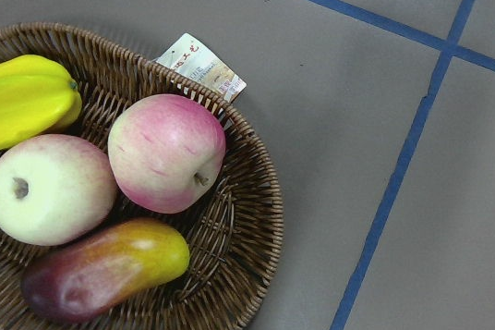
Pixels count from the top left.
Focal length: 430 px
Prompt: Which way should someone move the apple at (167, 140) so it appears centred left-to-right in the photo, with the camera unchanged?
Response: Right

Prompt: Does the apple have a width larger than 7 inches?
Response: No

Prompt: If someone slid the paper tag over to the basket at (184, 320), would it travel up or down in the frame?
Response: Down

